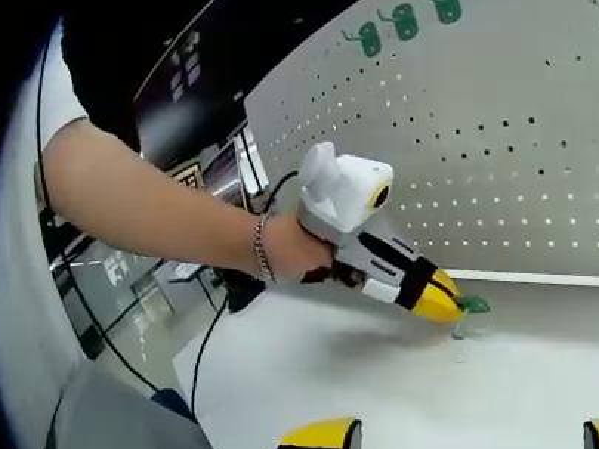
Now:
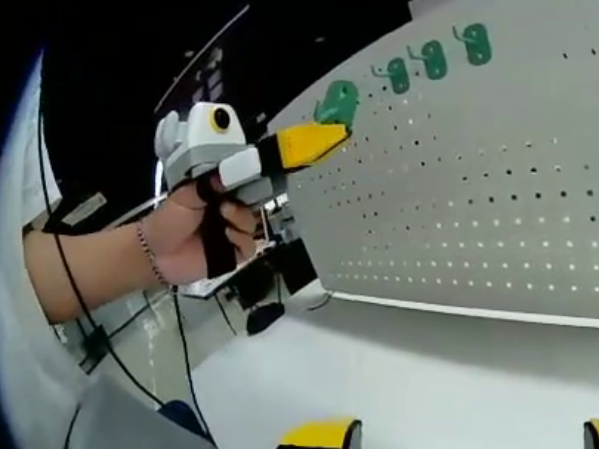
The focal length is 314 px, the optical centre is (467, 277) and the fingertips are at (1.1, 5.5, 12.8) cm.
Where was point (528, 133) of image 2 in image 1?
[501, 88]
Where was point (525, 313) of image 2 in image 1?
[502, 273]
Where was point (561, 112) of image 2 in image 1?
[532, 65]
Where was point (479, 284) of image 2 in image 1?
[455, 244]
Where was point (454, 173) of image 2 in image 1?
[426, 131]
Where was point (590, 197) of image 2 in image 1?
[564, 148]
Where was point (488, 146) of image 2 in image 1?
[460, 103]
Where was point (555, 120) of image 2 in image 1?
[525, 70]
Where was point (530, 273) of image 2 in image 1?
[505, 231]
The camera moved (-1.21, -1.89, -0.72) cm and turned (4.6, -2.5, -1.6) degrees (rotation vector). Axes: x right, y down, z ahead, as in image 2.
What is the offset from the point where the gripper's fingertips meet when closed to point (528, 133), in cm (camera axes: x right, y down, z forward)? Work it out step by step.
Match in image 1: (501, 88)
Lens distortion: too large to triangulate
Depth by eye ≈ 26.7 cm
Right of the camera ≈ 5.7 cm
Down from the camera ≈ -13.4 cm
Offset = (right, down, depth) - fingertips = (5.7, -13.4, 26.7) - (1.1, 5.5, 12.8) = (4.6, -18.9, 13.9) cm
If I closed now, would that point be between the fingertips? no
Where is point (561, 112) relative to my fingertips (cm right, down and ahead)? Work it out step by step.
Match in image 1: (532, 65)
Lens distortion: large, but it mostly cancels out here
Corrected for the turn = (532, 65) rotated by (-4.6, 2.5, 1.6) degrees = (548, 100)
Parallax in x = 548 - 561 = -13 px
Pixels from centre = 548 - 467 = 81 px
Depth = (focal length × move right - pixels from centre × move ahead) / parallax = (314 × (-1.21) - 81 × (-0.72)) / (-13) = (-379.94 - (-58.32)) / (-13) = -321.62 / (-13) = 24.7 cm
Right of the camera ≈ 8.5 cm
Down from the camera ≈ -14.9 cm
Offset = (right, down, depth) - fingertips = (8.5, -14.9, 24.7) - (1.1, 5.5, 12.8) = (7.4, -20.4, 11.9) cm
If I closed now, would that point be between the fingertips? no
